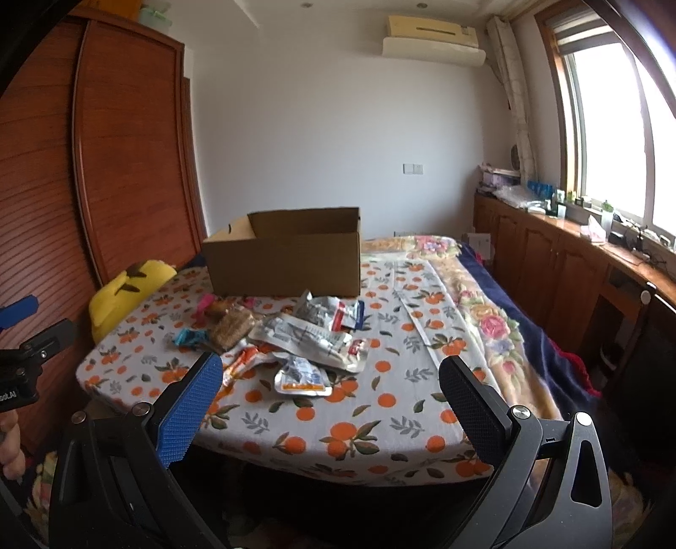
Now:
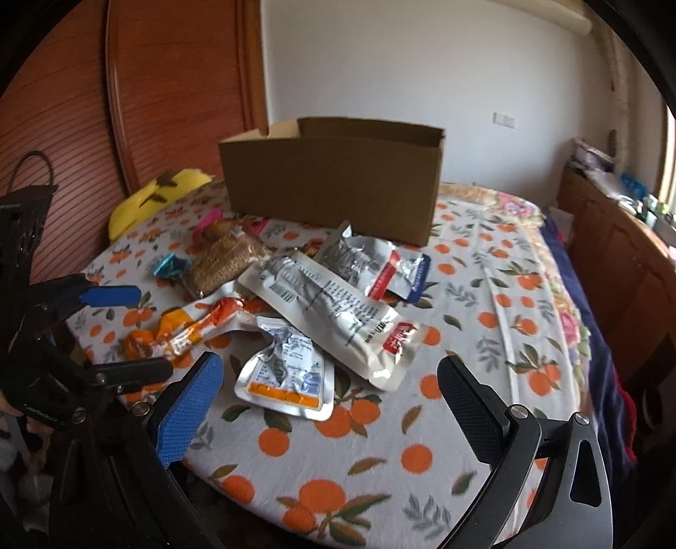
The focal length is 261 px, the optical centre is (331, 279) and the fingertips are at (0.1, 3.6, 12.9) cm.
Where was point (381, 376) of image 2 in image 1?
[352, 367]
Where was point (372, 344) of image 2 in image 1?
[342, 353]
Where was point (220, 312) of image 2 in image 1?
[245, 356]
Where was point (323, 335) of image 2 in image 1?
[313, 354]
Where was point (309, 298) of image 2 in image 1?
[298, 337]
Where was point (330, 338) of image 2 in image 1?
[317, 355]
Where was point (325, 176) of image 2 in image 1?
[286, 263]
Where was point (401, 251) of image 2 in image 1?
[344, 301]
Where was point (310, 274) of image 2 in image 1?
[295, 324]
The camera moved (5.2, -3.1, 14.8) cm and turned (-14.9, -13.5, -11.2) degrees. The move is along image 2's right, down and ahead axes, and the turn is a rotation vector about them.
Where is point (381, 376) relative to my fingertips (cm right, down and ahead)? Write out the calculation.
In image 1: (352, 367)
Lens distortion: small
Corrected for the turn = (352, 367) rotated by (14.9, 13.5, 11.2) degrees = (402, 306)
Disparity in y = 306 − 376 = -70 px
Pixels from centre = 306 − 279 = 27 px
Depth = (focal length × move down − pixels from centre × move ahead) / disparity = (261 × (-3.1) − 27 × 14.8) / (-70) = (-809.1 − 399.6) / (-70) = -1208.7 / (-70) = 17.3 cm
Right of the camera ≈ 3.5 cm
Down from the camera ≈ 6.8 cm
From the fingertips = (right, down, depth) − fingertips = (3.5, 6.8, 17.3) − (0.1, 3.6, 12.9) = (3.4, 3.2, 4.4) cm
Between the fingers? no
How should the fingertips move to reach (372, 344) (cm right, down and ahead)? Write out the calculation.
In image 1: (342, 353)
Lens distortion: small
Corrected for the turn = (342, 353) rotated by (14.9, 13.5, 11.2) degrees = (395, 291)
Disparity in y = 291 − 344 = -53 px
Pixels from centre = 291 − 279 = 12 px
Depth = (focal length × move down − pixels from centre × move ahead) / disparity = (261 × (-3.1) − 12 × 14.8) / (-53) = (-809.1 − 177.6) / (-53) = -986.7 / (-53) = 18.6 cm
Right of the camera = (x − centre x) × depth / focal length = (372 − 331) × 18.6 / 261 = 2.9 cm
Down from the camera = (y − centre y) × depth / focal length = (344 − 279) × 18.6 / 261 = 4.6 cm
From the fingertips = (right, down, depth) − fingertips = (2.9, 4.6, 18.6) − (0.1, 3.6, 12.9) = (2.8, 1.0, 5.7) cm
Between the fingers? no
